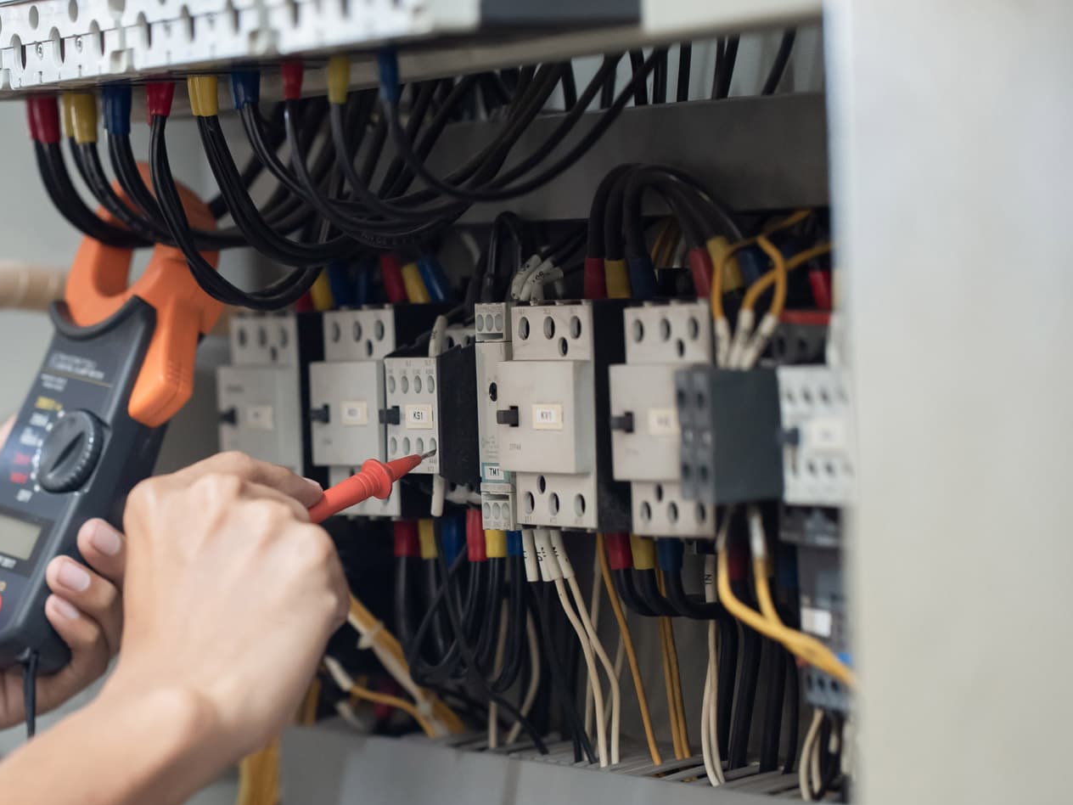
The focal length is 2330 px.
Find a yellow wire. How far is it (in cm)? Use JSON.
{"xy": [628, 652], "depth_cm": 117.2}
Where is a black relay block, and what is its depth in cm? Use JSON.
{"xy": [729, 436], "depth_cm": 96.9}
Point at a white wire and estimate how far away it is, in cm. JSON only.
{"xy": [589, 667], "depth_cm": 117.5}
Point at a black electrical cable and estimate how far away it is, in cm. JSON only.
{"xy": [195, 258], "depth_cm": 111.2}
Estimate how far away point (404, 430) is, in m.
1.16
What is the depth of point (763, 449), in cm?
97.5
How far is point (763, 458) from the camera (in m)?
0.97
